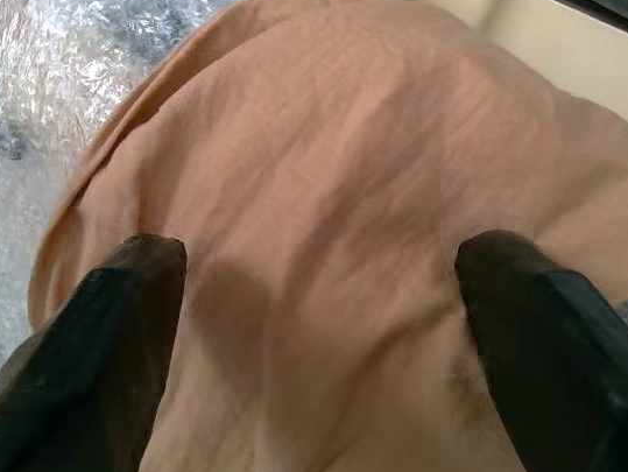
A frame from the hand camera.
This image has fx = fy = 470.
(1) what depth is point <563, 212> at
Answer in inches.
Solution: About 4.2 inches.
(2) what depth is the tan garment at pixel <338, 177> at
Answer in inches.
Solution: About 4.0 inches.
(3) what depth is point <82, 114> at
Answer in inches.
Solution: About 6.1 inches.
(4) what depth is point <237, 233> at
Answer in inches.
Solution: About 4.2 inches.
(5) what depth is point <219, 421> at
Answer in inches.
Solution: About 4.4 inches.
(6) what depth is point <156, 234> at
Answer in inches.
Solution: About 4.1 inches.
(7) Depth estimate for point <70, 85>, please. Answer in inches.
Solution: About 6.3 inches.
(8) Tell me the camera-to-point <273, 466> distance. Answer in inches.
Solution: About 4.3 inches.
